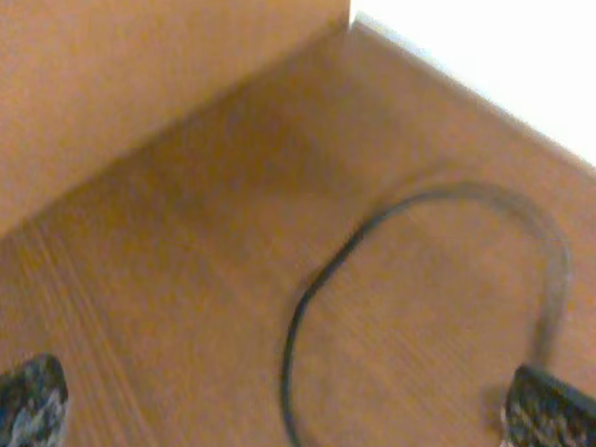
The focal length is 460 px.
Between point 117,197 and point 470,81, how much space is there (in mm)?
316

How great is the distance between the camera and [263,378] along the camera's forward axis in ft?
0.93

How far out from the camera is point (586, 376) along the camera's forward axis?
0.906ft

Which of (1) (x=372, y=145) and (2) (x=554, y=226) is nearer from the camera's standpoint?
(2) (x=554, y=226)

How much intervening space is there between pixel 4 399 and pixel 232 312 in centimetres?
23.4

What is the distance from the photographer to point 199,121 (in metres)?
0.40

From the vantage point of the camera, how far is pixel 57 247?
335 millimetres

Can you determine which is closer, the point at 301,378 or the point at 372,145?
the point at 301,378

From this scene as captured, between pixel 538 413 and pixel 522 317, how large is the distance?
236 millimetres

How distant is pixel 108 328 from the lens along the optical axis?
30.2 cm

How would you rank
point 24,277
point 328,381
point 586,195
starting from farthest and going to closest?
point 586,195 → point 24,277 → point 328,381

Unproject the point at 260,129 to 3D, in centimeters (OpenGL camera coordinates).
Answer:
(-3.2, 8.0, -39.3)

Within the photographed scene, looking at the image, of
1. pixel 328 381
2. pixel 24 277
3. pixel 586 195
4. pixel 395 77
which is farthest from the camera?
pixel 395 77

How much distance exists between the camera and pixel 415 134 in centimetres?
38.5

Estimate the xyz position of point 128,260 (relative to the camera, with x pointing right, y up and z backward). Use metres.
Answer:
(-0.121, -0.026, -0.328)

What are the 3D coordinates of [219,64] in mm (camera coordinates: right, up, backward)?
(-66, 133, -384)

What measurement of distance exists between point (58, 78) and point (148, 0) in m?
0.08

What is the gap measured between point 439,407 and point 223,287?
15.5 cm

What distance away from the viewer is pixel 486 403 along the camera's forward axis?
0.27 meters

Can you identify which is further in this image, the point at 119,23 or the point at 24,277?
the point at 24,277

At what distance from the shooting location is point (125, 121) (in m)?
0.35

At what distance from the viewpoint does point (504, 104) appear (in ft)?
1.29

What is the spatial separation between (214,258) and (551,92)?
28.6cm
